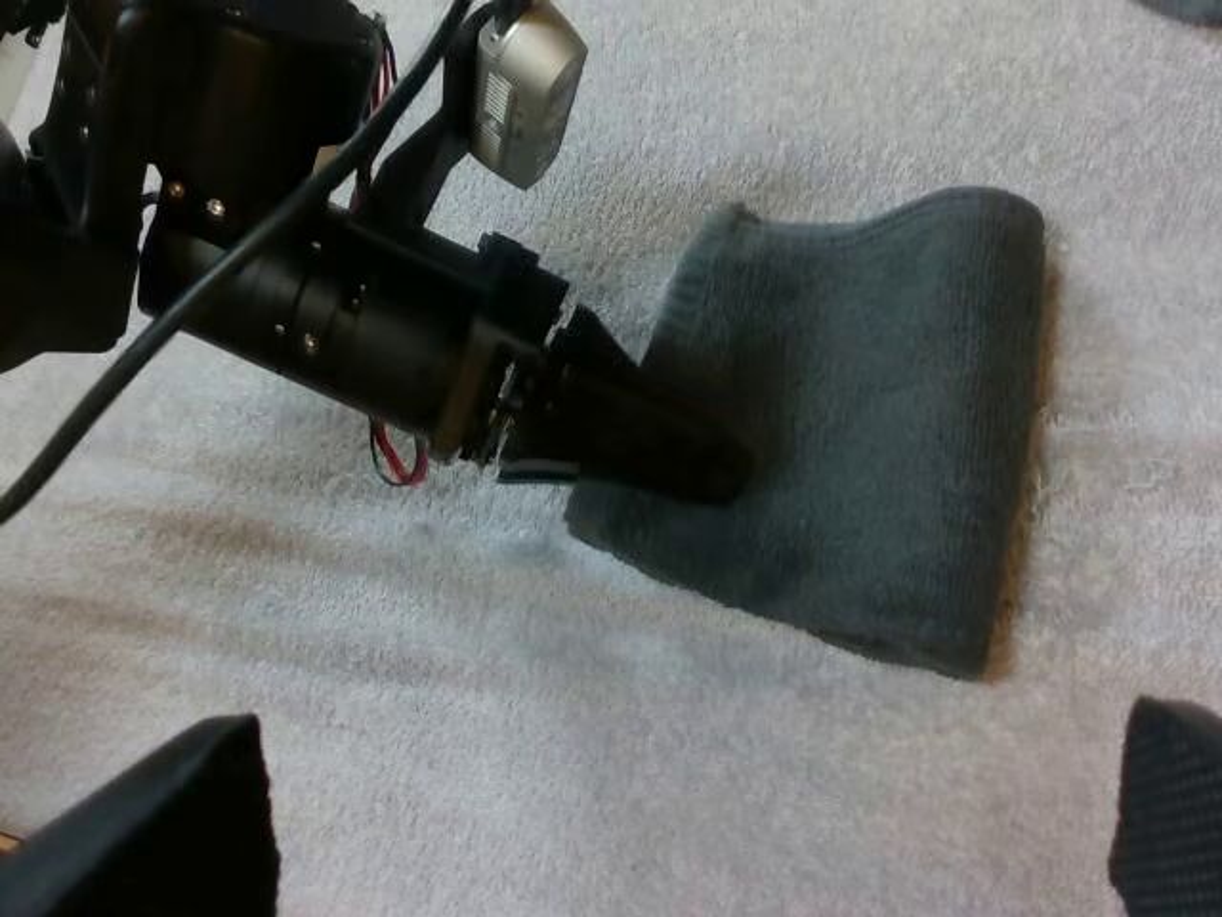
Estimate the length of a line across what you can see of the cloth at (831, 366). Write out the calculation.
Real span ≈ 13.8 cm
Edge pixels: (769, 617), (868, 222)
Span in the image = √((868 − 769)² + (617 − 222)²) = 407 px
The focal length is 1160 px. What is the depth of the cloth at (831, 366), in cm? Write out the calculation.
Distance from the camera = focal length × real span / span in the image = 1160 × 13.8 / 407 = 39.3 cm
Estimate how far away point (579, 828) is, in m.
0.383
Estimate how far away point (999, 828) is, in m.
0.321
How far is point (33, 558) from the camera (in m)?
0.573
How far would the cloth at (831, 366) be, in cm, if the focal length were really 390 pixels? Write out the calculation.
Distance from the camera = focal length × real span / span in the image = 390 × 13.8 / 407 = 13.2 cm
